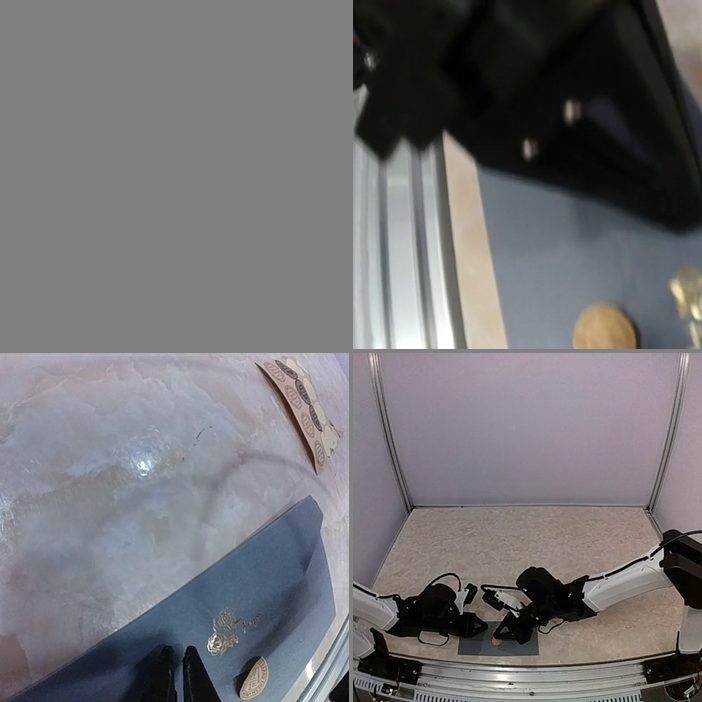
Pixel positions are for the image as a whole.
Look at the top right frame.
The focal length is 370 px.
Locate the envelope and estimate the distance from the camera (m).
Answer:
(585,240), 0.150 m

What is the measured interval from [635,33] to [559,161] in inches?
1.97

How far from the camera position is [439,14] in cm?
6.1

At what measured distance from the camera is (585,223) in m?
0.153

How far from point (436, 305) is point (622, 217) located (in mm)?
100

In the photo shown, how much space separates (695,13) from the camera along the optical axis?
0.523ft

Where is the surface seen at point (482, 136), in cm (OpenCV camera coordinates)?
(-1.3, -1.1, 10.8)

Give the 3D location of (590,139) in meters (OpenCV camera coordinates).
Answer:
(0.023, -0.013, 0.133)

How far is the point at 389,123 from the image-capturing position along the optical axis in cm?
8.5

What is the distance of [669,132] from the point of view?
0.306 feet

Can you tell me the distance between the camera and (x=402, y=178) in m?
0.217

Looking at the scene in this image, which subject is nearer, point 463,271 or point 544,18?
point 544,18

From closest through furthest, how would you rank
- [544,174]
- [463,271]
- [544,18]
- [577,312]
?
[544,18] → [544,174] → [577,312] → [463,271]

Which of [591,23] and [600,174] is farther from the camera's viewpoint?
[600,174]

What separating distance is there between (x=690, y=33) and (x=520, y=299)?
0.467 ft

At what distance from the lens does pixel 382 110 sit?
0.083 meters

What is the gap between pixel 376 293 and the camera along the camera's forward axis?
0.196 m

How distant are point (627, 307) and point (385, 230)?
0.145 meters
